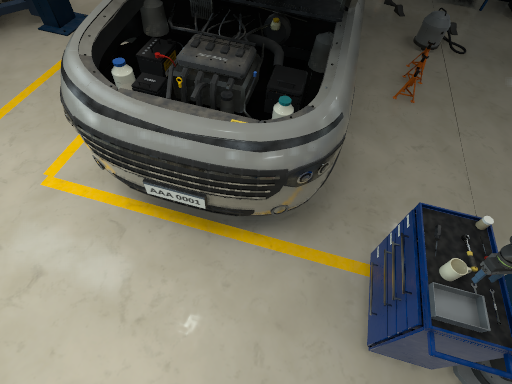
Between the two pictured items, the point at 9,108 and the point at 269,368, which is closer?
the point at 269,368

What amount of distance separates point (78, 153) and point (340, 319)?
2568 millimetres

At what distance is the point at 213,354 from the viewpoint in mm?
1819

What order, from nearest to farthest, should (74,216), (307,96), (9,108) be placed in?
(307,96) < (74,216) < (9,108)

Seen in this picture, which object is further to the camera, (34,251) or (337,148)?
(34,251)

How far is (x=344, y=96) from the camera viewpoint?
1.635 meters

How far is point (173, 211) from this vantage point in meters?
2.384

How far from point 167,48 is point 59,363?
6.700 feet

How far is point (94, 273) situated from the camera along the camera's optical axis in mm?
2054

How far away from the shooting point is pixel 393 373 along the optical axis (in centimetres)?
182.8

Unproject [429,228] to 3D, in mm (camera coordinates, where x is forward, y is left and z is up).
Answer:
(1569, -920, -193)

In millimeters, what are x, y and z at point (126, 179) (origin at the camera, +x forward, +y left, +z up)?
(1935, 847, 82)

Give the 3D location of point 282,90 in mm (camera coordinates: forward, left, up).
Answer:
(1757, -157, 603)

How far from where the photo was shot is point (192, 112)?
1618 millimetres

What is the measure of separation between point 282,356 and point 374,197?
1.523 m

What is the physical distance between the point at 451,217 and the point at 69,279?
241.9 cm

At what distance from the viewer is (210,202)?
183.7 centimetres

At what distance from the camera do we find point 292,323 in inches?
76.98

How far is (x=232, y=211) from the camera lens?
1893 mm

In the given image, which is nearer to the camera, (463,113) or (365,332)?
(365,332)

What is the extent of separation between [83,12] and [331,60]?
161.44 inches

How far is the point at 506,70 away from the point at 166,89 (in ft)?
15.290

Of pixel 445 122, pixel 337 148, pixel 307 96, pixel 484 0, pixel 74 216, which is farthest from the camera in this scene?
pixel 484 0
